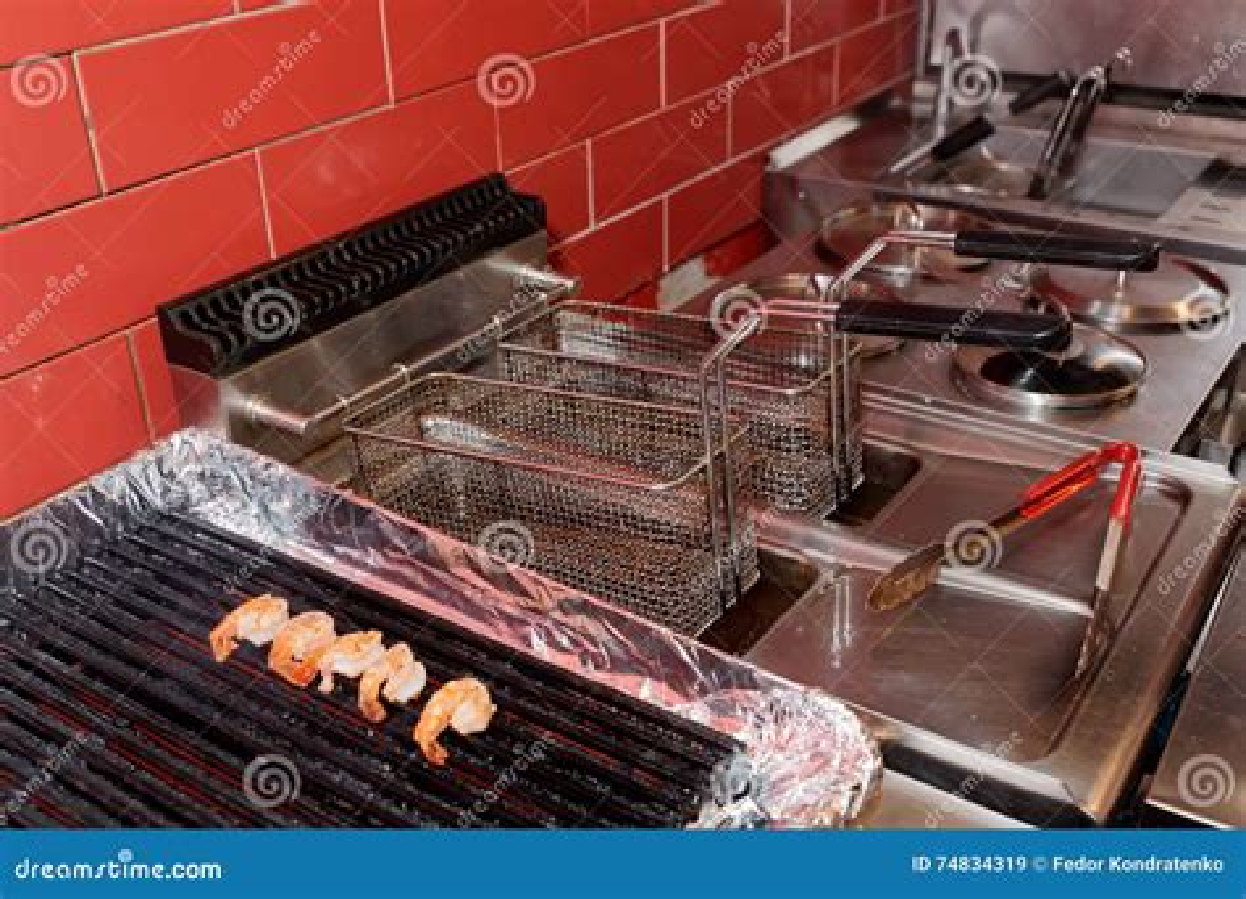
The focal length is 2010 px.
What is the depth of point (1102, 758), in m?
1.174
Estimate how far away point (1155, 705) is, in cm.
122.4
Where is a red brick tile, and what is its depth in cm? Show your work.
Pixel: (377, 164)
Edge pixels: (269, 206), (492, 116)
Span in pixels = √((492 − 269)² + (206 − 116)²) = 240 px
True span ≈ 17.2 cm
Depth = focal length × true span ÷ span in pixels = 2010 × 17.2 ÷ 240 = 144.1 cm
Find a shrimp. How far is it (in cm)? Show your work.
Pixel: (392, 682)
Edge pixels: (364, 716), (414, 658)
Span in pixels = √((414 − 364)² + (716 − 658)²) = 77 px
True span ≈ 4.4 cm
Depth = focal length × true span ÷ span in pixels = 2010 × 4.4 ÷ 77 = 114.9 cm
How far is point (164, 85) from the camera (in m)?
1.276
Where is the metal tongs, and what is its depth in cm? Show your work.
Pixel: (1015, 519)
Edge pixels: (868, 603), (1136, 492)
Span in pixels = √((1136 − 868)² + (603 − 492)²) = 290 px
True span ≈ 19.0 cm
Depth = focal length × true span ÷ span in pixels = 2010 × 19.0 ÷ 290 = 131.7 cm
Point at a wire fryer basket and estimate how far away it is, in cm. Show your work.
Pixel: (571, 490)
Edge pixels: (356, 416), (755, 553)
Span in pixels = √((755 − 356)² + (553 − 416)²) = 422 px
True span ≈ 27.3 cm
Depth = focal length × true span ÷ span in pixels = 2010 × 27.3 ÷ 422 = 130.0 cm
